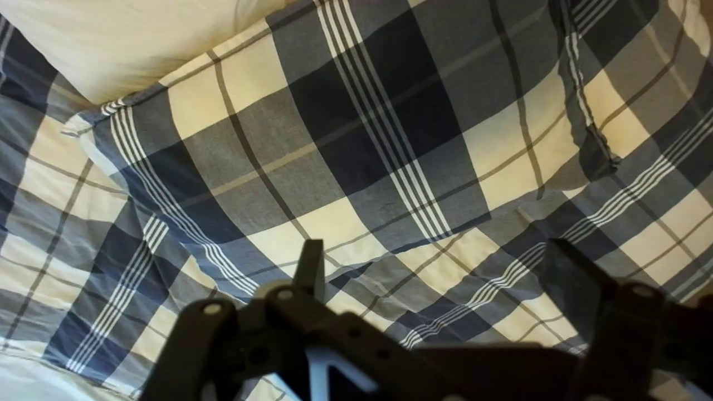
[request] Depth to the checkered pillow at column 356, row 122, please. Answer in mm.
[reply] 502 millimeters.
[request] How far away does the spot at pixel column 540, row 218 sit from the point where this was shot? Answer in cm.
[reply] 76 centimeters.
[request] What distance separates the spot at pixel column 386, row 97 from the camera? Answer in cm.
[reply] 49 centimeters.
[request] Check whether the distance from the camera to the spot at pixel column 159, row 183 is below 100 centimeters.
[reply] Yep.
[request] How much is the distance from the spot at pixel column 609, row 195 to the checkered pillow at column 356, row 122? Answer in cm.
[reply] 51 centimeters.
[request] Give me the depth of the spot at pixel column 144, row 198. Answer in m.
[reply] 0.57 meters.
